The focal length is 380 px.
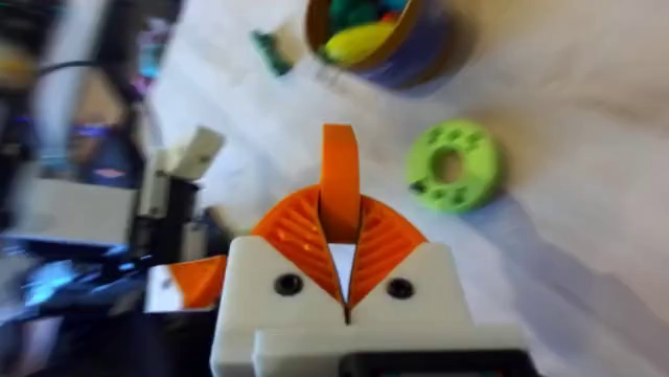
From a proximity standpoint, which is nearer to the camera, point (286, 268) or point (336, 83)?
point (286, 268)

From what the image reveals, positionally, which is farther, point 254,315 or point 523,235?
point 523,235

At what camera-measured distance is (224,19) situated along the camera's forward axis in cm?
74.7

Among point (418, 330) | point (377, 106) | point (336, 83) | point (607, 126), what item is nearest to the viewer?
point (418, 330)

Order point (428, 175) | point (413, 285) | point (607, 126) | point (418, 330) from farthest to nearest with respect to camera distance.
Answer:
point (428, 175) > point (607, 126) > point (413, 285) > point (418, 330)

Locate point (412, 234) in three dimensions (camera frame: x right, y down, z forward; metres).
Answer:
(0.032, 0.022, 0.166)

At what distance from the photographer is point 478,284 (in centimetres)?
32.7

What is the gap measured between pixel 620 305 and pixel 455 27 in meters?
0.282

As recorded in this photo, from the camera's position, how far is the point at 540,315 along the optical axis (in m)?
0.290

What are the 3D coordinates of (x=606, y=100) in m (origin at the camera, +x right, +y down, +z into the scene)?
(0.204, -0.063, 0.292)

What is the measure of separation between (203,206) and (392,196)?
404 mm

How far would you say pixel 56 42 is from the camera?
2401 mm

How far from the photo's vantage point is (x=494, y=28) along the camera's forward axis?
1.204ft

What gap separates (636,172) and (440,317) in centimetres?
23.3

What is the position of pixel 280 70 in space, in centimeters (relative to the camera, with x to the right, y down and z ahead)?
(-8.6, -16.6, 56.5)

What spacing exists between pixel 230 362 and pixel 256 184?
47.6 cm

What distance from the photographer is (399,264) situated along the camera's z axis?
0.486 ft

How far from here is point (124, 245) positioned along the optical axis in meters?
0.357

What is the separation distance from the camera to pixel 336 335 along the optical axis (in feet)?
0.367

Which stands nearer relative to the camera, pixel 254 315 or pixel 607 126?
pixel 254 315

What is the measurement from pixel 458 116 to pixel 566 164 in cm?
10.7

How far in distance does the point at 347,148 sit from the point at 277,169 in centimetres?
36.9

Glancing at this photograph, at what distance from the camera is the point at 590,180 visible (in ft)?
0.941
